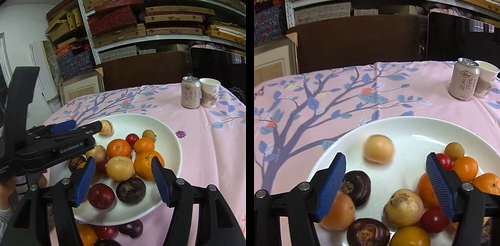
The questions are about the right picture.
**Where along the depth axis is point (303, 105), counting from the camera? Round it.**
32 centimeters

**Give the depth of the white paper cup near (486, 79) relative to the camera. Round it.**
31 centimeters

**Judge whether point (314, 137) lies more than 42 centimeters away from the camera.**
nope

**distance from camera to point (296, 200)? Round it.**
6 centimeters

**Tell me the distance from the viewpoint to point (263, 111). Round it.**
32 centimeters

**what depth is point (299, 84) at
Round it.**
40 centimeters

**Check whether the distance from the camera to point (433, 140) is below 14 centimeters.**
nope

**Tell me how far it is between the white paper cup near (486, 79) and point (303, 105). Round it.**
44 centimeters

